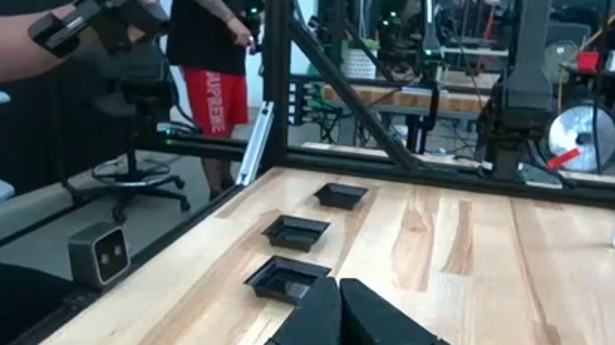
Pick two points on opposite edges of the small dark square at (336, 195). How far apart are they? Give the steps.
Actual size ≈ 6.0 cm
Endpoints: (318, 192), (359, 199)
Apparent size = √((359 - 318)² + (199 - 192)²) = 42 px
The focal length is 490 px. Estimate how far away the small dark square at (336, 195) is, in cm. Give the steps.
Distance from the camera = focal length × actual size / apparent size = 490 × 6.0 / 42 = 70.0 cm
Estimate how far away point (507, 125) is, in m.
0.679
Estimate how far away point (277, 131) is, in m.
0.815
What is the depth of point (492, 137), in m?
0.714
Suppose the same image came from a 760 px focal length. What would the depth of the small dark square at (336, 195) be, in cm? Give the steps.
Distance from the camera = focal length × actual size / apparent size = 760 × 6.0 / 42 = 108.6 cm
